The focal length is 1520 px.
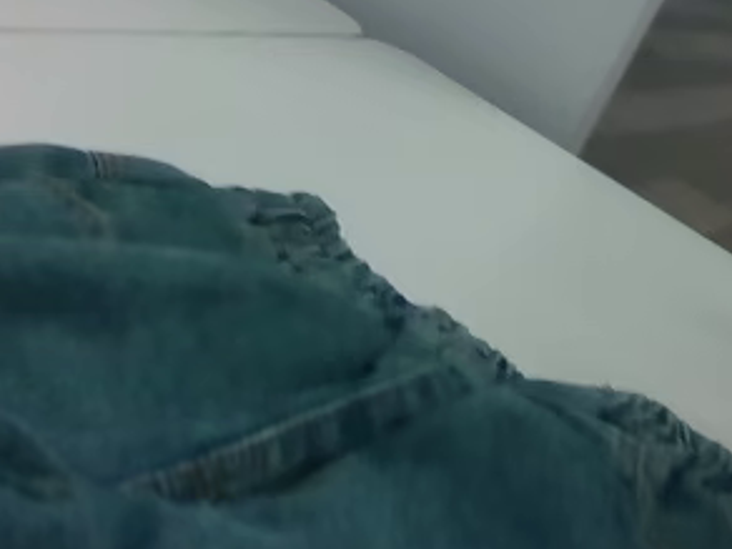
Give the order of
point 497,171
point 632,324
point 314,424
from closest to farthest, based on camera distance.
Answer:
point 314,424 → point 632,324 → point 497,171

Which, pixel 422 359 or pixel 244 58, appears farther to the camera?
pixel 244 58

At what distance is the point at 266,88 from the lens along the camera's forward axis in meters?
0.769

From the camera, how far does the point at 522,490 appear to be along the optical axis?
1.466 ft

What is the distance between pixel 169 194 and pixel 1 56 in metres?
0.163

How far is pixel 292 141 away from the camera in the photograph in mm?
716

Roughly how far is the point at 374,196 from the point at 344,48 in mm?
227

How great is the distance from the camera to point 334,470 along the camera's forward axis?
42.8 centimetres

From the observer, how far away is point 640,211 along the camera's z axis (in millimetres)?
867

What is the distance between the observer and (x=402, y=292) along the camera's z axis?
2.004 feet

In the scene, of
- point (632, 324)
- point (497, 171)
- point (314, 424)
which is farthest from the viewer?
point (497, 171)

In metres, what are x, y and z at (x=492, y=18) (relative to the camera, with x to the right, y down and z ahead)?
(0.083, -0.169, 0.998)

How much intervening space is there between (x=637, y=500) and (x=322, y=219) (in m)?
0.168

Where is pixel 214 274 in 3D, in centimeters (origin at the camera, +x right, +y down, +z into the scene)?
(-4.6, 0.0, 46.8)

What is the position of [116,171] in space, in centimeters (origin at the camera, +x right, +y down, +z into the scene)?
(-8.6, -3.5, 52.4)

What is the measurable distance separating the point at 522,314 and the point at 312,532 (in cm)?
27.2

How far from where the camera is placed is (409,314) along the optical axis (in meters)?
0.522

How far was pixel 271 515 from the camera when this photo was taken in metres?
0.394

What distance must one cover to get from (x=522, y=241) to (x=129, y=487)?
378 mm

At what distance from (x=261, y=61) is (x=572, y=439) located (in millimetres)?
402

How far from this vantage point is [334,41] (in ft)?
2.994

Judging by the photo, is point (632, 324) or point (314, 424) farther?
point (632, 324)
